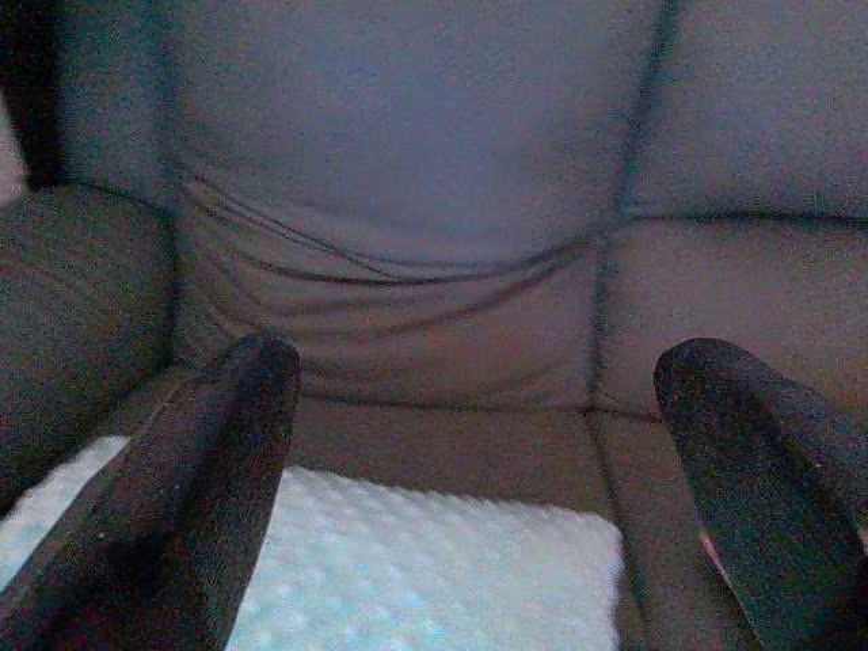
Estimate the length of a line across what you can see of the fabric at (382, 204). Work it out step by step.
Actual size ≈ 46.8 cm
Opposite edges: (182, 204), (613, 204)
Apparent size = 613 − 182 = 431 px
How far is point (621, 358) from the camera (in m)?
0.637
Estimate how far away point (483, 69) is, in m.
0.508
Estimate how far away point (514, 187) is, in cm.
56.0
